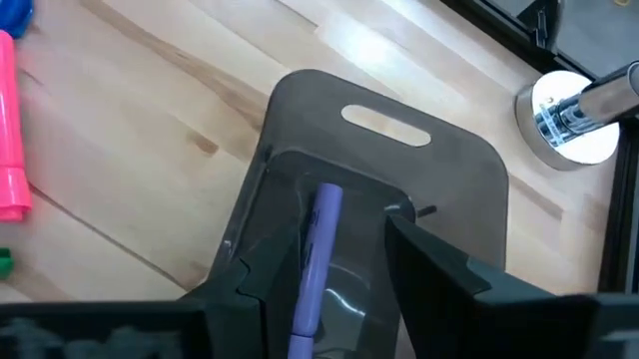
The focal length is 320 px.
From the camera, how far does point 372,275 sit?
225 millimetres

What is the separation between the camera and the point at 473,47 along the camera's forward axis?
0.33 m

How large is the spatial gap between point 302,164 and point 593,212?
0.28 metres

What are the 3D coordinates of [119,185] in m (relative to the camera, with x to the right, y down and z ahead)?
(-0.124, 0.005, 0.203)

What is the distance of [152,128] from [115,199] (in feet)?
0.17

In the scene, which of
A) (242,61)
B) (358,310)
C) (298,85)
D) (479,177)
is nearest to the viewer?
(298,85)

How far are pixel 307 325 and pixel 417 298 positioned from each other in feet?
0.40

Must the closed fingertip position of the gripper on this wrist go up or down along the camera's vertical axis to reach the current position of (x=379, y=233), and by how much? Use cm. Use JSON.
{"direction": "down", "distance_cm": 2.1}

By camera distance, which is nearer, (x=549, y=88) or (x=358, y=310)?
(x=358, y=310)

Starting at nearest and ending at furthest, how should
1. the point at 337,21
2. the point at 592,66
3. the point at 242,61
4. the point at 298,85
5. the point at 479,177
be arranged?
the point at 298,85
the point at 479,177
the point at 242,61
the point at 337,21
the point at 592,66

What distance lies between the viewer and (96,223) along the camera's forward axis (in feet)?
0.63

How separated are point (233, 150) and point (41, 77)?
132mm

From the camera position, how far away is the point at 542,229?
280 mm

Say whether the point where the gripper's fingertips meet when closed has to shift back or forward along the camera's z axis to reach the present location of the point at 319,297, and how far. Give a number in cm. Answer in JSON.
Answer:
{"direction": "forward", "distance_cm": 8.5}

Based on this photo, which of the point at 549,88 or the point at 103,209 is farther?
the point at 549,88

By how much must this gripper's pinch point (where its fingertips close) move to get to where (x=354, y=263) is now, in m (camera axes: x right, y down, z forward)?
(0.016, 0.040, 0.116)

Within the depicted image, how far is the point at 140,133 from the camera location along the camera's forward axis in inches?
8.54

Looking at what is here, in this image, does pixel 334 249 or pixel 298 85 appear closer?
pixel 298 85

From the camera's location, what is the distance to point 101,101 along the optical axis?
0.712 feet

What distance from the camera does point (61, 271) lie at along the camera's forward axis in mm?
181

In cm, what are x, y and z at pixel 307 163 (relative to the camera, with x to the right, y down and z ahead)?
(-0.7, -1.2, 24.1)

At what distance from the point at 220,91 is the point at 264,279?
20.6cm

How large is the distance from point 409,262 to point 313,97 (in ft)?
0.39

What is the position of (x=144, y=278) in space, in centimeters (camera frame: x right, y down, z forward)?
(-10.2, 5.9, 19.1)

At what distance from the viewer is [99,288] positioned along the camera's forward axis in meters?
0.18

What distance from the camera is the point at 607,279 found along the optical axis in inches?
10.77

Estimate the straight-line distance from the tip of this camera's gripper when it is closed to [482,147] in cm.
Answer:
11.7
